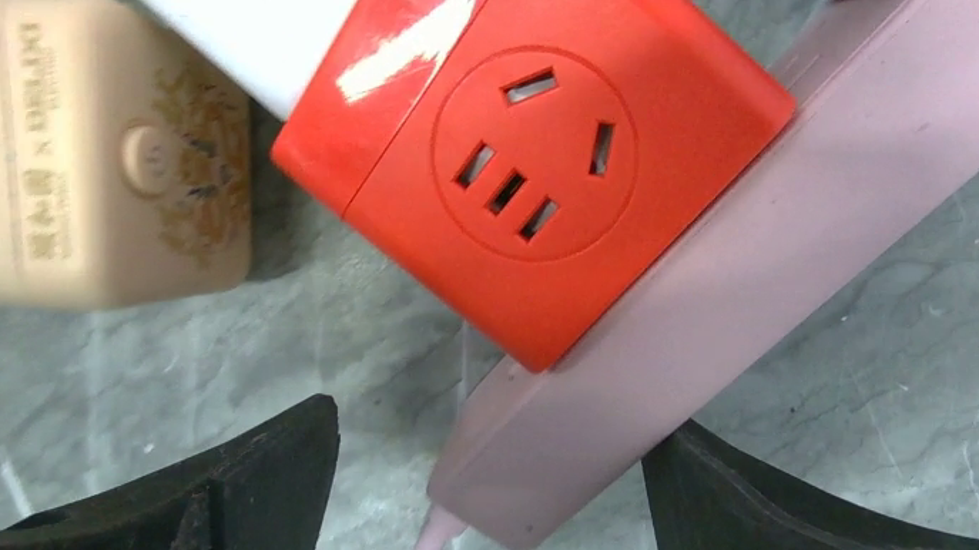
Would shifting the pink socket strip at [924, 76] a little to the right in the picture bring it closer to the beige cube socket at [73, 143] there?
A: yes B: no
B: no

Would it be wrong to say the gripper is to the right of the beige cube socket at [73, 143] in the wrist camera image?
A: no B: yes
A: no

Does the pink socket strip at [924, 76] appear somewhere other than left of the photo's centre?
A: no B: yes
B: yes

